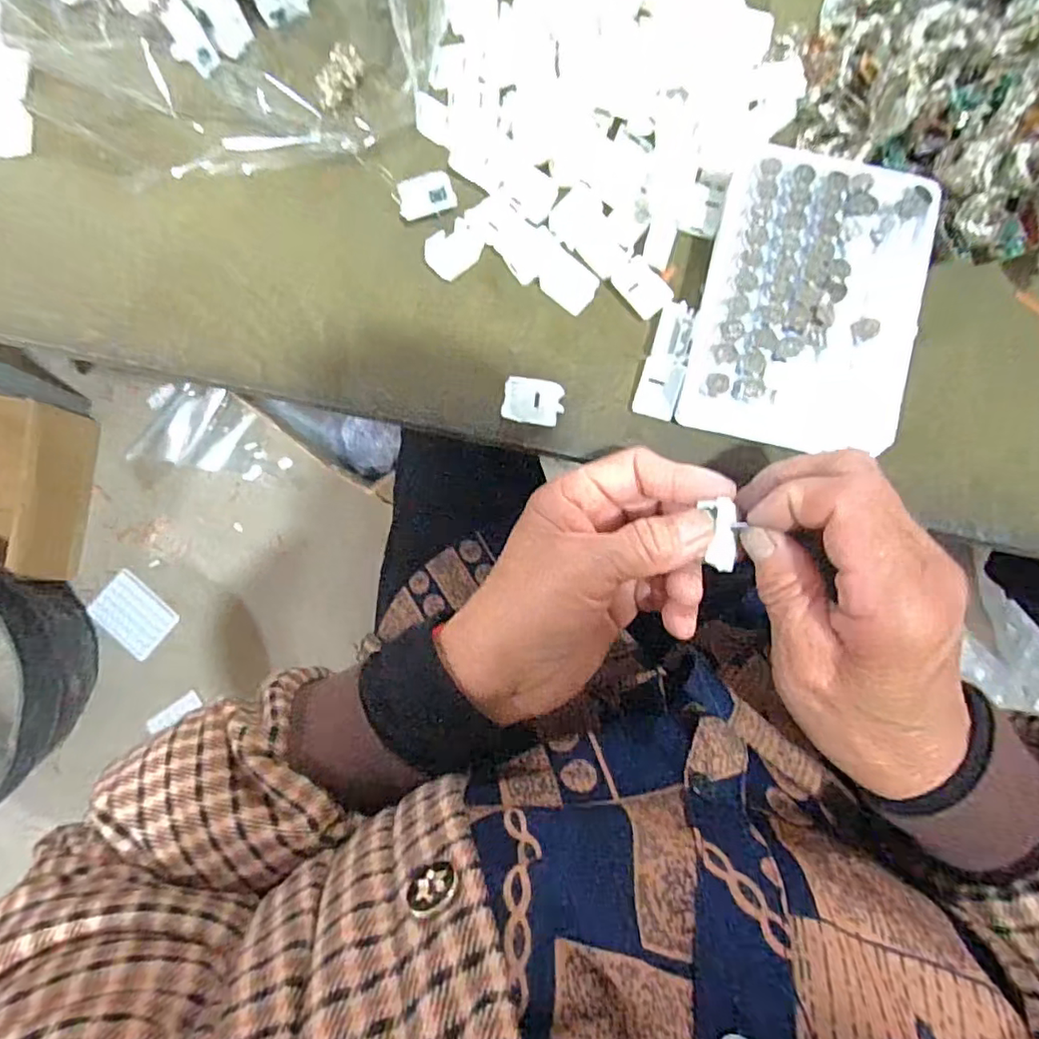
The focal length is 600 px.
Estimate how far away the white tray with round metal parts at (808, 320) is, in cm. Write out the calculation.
Edge pixels: (841, 159), (780, 448)
True span ≈ 14.0 cm
Span in pixels = √((841 − 780)² + (448 − 159)²) = 295 px
Distance from the camera = focal length × true span ÷ span in pixels = 600 × 14.0 ÷ 295 = 28.5 cm
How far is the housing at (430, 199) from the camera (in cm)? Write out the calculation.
Edge pixels: (397, 203), (453, 188)
True span ≈ 2.9 cm
Span in pixels = √((453 − 397)² + (203 − 188)²) = 58 px
Distance from the camera = focal length × true span ÷ span in pixels = 600 × 2.9 ÷ 58 = 30.0 cm
